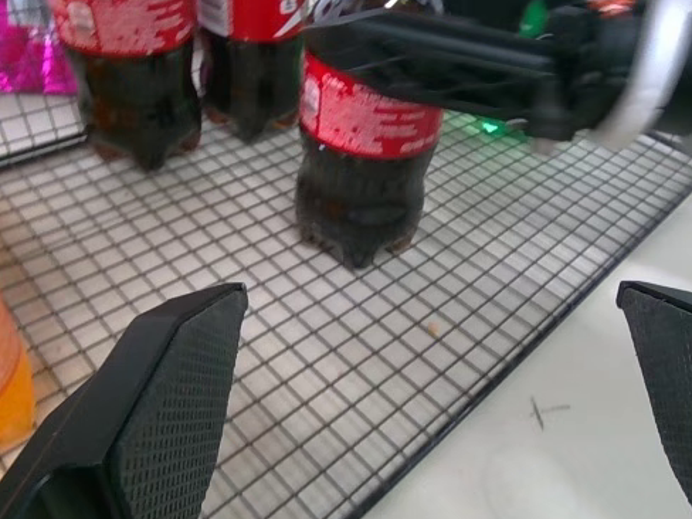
Compare the spot at <519, 206> with the spot at <430, 125>: which one is closer to the camera? Return JSON.
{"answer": "spot at <430, 125>"}
Depth to the spot at <596, 264>, please. Answer in meters. Return JSON.
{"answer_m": 0.295}
At what distance from the camera does the spot at <308, 101> appear (meters)? Return JSON.
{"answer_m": 0.227}
